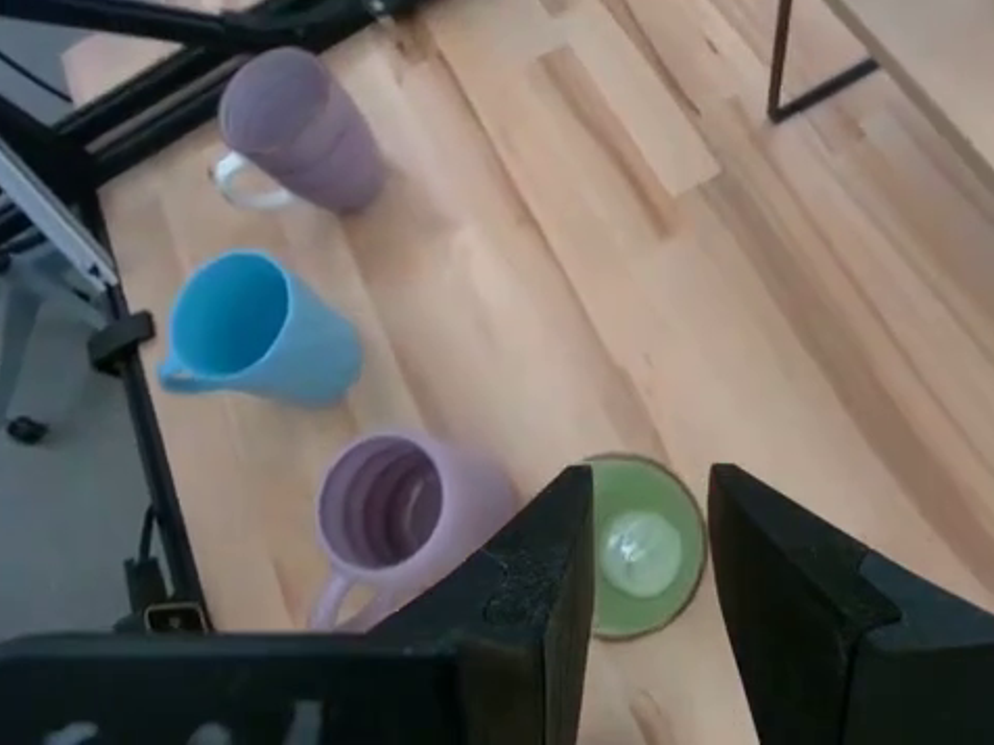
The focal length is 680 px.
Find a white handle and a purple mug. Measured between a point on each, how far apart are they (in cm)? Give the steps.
White handle: at (234, 163), depth ≈ 47.1 cm
Purple mug: at (295, 130), depth ≈ 47.5 cm
Gap in the image plane ≈ 4.8 cm
Depth gap = 47.5 − 47.1 = 0.4 cm
Total distance = √(gap in the image plane² + depth gap²) = √(4.8² + 0.4²) = 4.8 cm
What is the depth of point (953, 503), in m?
0.395
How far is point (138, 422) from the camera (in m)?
0.531
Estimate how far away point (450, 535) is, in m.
0.351
